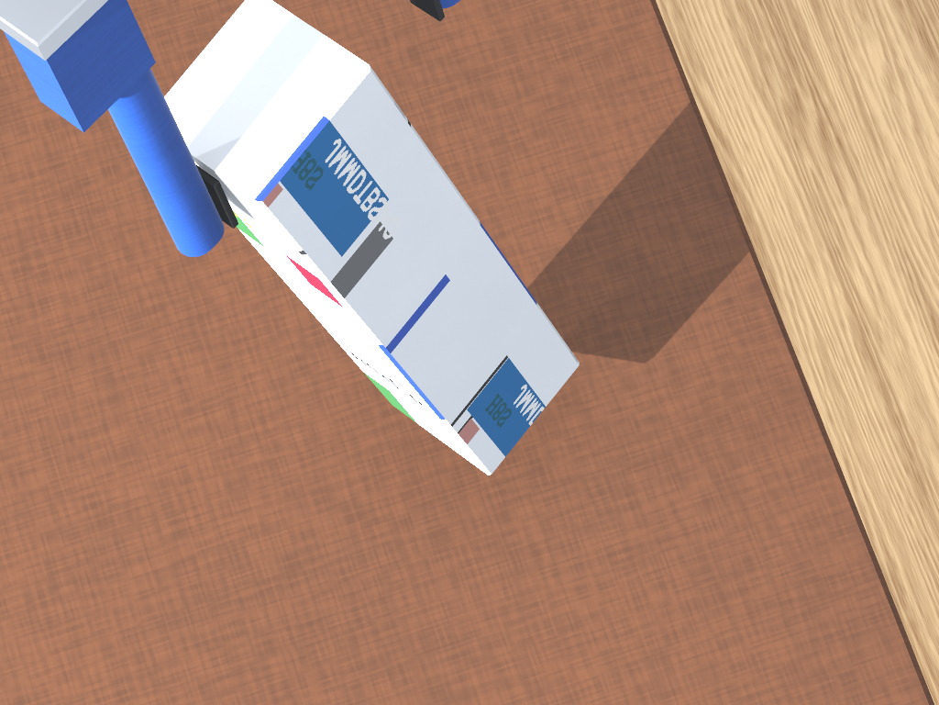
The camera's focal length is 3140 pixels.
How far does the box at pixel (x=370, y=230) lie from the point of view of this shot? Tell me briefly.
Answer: Roughly 77.1 centimetres.
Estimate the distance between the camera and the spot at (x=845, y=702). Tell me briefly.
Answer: Roughly 89.6 centimetres from the viewpoint.
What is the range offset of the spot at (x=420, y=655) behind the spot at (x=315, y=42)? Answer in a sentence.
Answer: The spot at (x=420, y=655) sits 16.1 centimetres further back.
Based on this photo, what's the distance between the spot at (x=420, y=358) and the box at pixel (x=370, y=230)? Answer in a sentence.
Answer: They're about 6.3 centimetres apart.
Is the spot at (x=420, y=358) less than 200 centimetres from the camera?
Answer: Yes
